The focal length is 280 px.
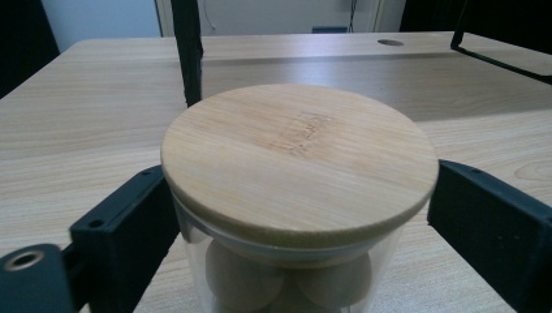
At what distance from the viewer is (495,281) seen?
0.238 ft

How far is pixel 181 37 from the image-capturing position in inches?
9.91

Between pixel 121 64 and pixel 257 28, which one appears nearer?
pixel 121 64

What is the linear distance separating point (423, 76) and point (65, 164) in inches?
17.61

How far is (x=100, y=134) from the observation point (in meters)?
0.26

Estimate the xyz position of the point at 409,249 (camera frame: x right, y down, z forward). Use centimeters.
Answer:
(7.6, 5.3, 16.1)

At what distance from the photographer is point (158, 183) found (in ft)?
0.26

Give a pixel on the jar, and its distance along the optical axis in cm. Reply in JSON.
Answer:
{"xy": [293, 172], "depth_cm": 6.7}

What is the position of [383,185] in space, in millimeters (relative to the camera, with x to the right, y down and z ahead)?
(24, 7, 64)

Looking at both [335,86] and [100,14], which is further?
[100,14]

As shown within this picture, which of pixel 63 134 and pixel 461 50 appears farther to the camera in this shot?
pixel 461 50

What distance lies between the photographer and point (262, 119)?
8.8cm

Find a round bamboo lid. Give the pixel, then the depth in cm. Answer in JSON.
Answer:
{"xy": [300, 155], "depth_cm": 7.3}

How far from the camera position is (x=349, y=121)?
0.291ft

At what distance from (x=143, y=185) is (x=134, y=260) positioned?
0.02 m

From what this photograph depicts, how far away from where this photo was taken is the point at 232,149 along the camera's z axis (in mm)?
74

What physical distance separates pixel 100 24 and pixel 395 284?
1.64 m

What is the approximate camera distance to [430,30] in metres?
1.43

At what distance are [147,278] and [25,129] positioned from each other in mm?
279
